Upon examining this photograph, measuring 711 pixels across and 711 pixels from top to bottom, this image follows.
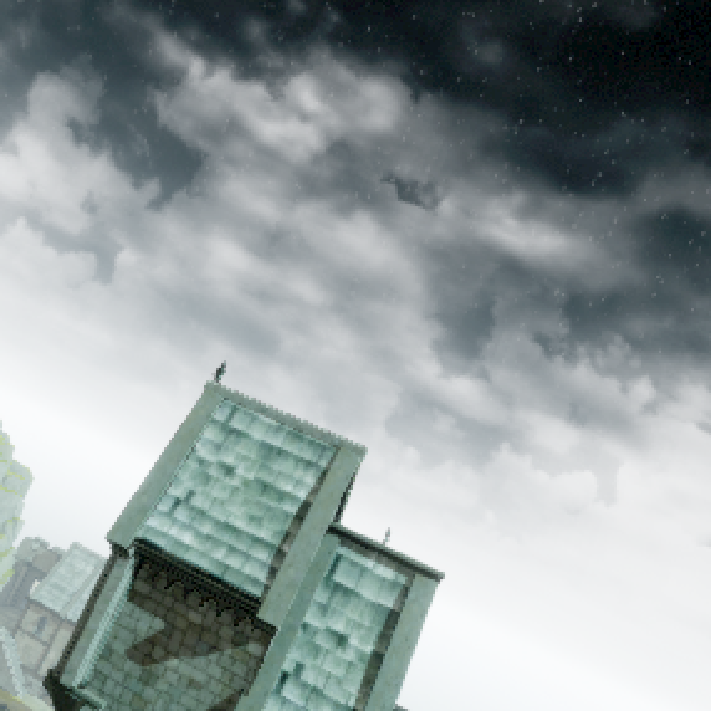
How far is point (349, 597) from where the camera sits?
24155mm

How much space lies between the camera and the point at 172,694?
22.1m

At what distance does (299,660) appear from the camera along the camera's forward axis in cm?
2289

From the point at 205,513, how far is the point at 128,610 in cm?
343

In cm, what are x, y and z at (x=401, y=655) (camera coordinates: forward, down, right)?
(2324, 815, 102)

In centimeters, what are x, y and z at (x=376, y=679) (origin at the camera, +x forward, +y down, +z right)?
(2273, 867, 34)

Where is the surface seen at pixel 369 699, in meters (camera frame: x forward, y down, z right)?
(22.38, 9.06, 0.13)

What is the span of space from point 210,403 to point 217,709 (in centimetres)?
884

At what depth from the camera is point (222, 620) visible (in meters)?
22.5

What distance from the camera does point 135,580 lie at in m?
22.9

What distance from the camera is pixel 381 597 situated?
24285mm

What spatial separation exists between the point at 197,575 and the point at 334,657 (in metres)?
4.42

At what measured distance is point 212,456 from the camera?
2477 cm

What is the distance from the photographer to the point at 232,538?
914 inches

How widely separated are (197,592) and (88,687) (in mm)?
3942

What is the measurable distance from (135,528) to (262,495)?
3.87 meters

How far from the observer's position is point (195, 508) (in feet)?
77.5
